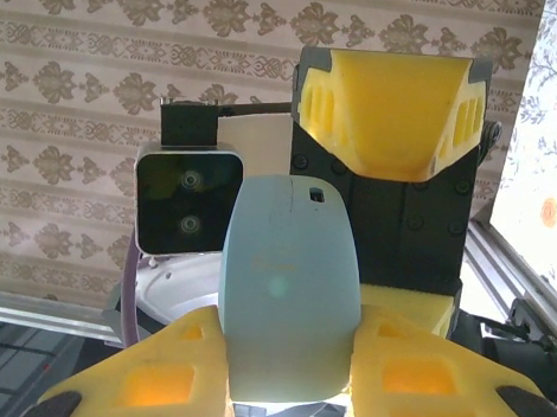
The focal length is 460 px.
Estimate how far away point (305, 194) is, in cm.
10.0
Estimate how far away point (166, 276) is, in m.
0.38
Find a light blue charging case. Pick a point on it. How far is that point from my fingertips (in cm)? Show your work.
Where the fingertips would meet: pixel (287, 335), depth ≈ 9.3 cm
Light blue charging case: pixel (290, 281), depth ≈ 8.2 cm
Ahead = object depth - fingertip depth = 8.2 - 9.3 = -1.1 cm
Right of the fingertips ≈ 0.0 cm
Down from the fingertips ≈ -1.4 cm
Total distance = √(ahead² + right² + down²) = √((-1.1)² + 0.0² + (-1.4)²) = 1.8 cm
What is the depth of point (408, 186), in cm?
16.9
